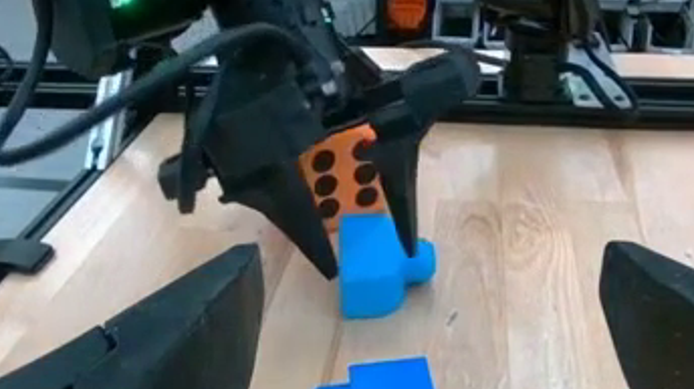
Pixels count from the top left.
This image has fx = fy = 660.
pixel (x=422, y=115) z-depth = 324 millimeters
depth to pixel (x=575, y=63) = 567 millimeters
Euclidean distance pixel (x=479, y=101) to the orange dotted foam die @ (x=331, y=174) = 242 millimeters
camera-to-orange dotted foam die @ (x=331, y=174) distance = 374 millimeters
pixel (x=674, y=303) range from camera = 83 millimeters
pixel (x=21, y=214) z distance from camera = 2001 millimeters
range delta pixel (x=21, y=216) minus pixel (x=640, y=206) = 1536 millimeters
